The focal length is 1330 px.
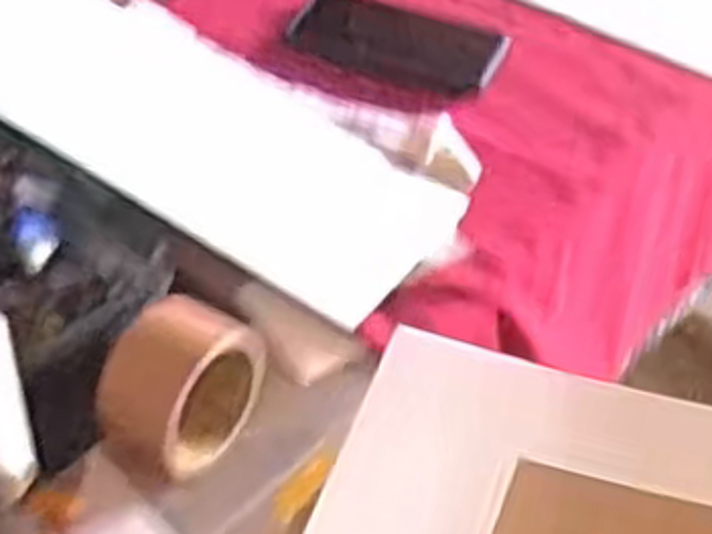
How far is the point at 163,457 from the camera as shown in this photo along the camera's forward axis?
2.475 ft

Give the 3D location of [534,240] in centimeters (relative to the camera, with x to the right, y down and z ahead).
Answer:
(12.6, -1.8, 93.3)

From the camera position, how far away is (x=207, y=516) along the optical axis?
0.760m

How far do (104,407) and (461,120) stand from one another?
1.255 ft

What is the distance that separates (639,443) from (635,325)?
577 mm

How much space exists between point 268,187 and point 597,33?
0.361 meters

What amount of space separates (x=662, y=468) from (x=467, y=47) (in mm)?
535

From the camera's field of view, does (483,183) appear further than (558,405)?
Yes

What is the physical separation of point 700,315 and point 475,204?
39.81 inches

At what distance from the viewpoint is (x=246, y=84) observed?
1.007 metres

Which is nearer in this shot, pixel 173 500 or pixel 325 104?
pixel 173 500

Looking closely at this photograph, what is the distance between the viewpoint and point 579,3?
1.161 metres

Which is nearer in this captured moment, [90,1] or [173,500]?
[173,500]

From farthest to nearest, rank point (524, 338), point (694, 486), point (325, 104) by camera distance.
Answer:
point (325, 104), point (524, 338), point (694, 486)

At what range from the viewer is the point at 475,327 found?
884mm

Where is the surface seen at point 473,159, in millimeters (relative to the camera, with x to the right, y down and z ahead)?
(86, -78, 969)

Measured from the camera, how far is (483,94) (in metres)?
1.020

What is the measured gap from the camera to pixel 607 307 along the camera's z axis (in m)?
1.069

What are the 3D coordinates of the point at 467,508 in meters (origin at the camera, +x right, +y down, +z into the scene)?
(0.050, 0.107, 0.585)

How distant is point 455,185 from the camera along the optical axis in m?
0.953

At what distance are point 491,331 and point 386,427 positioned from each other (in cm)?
29.3

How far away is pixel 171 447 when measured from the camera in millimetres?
740

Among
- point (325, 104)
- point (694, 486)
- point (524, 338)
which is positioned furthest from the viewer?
point (325, 104)
